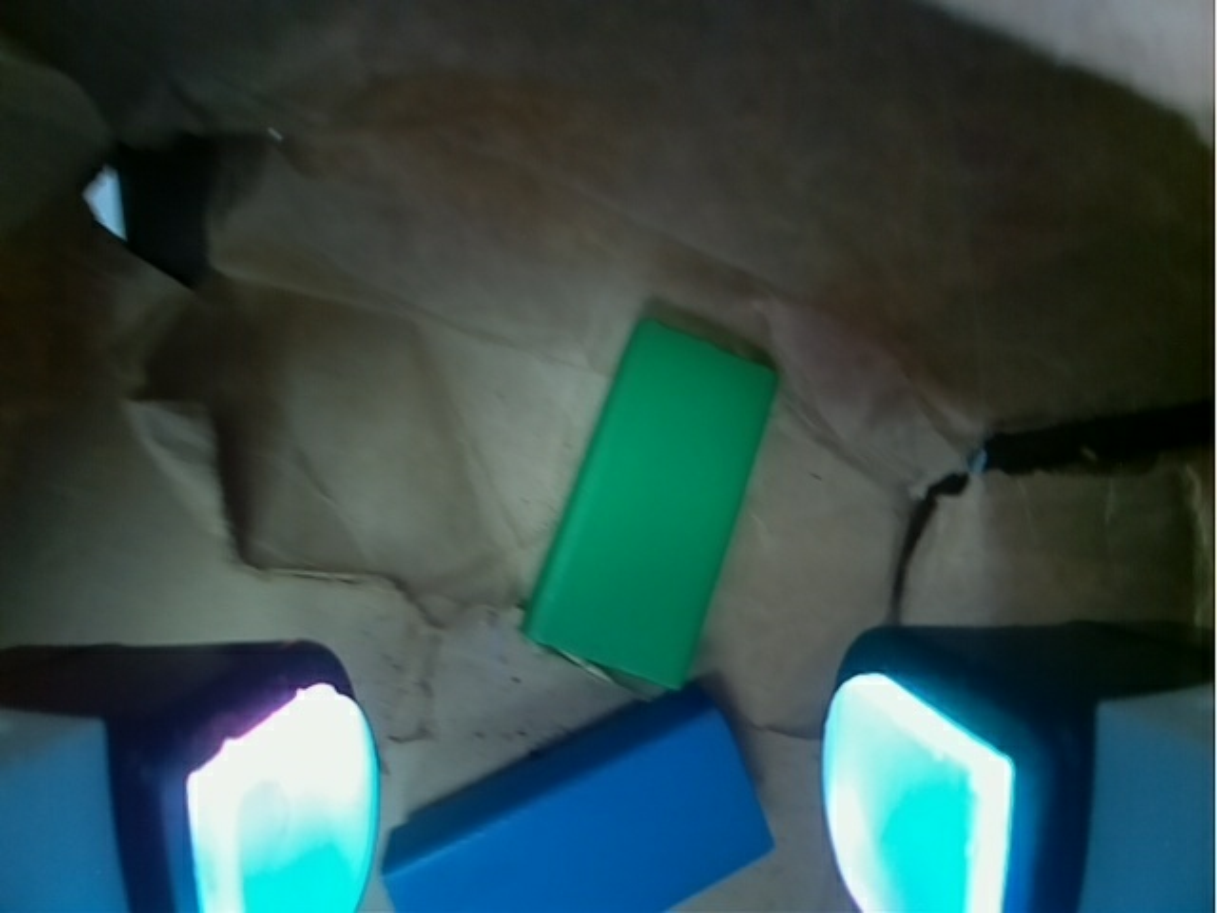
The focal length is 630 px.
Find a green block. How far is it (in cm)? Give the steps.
Pixel: (655, 505)
Edge pixels: (596, 667), (720, 349)
Size in pixels = √((720 − 596)² + (667 − 349)²) = 341 px
Actual size ≈ 6.4 cm
Distance = focal length × actual size / size in pixels = 630 × 6.4 / 341 = 11.8 cm
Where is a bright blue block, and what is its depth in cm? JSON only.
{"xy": [580, 818], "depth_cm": 10.6}
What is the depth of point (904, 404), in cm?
11.6
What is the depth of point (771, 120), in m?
0.084
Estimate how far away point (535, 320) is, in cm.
13.2
